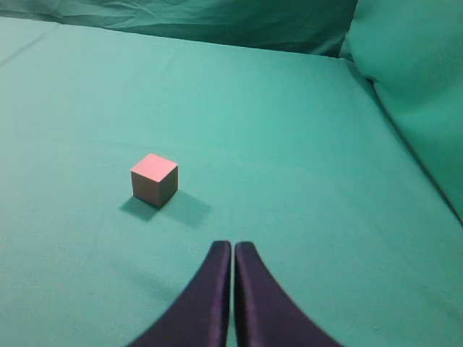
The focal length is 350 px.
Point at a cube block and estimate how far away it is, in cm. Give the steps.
Position in the image: (155, 175)
Opposite edges: (131, 169), (177, 189)
Apparent span = √((177 - 131)² + (189 - 169)²) = 50 px
Actual span ≈ 4.6 cm
Distance from the camera = focal length · actual span / apparent span = 350 · 4.6 / 50 = 32.2 cm
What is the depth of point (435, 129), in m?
0.366
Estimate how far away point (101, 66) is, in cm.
52.0
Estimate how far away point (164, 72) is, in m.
0.529
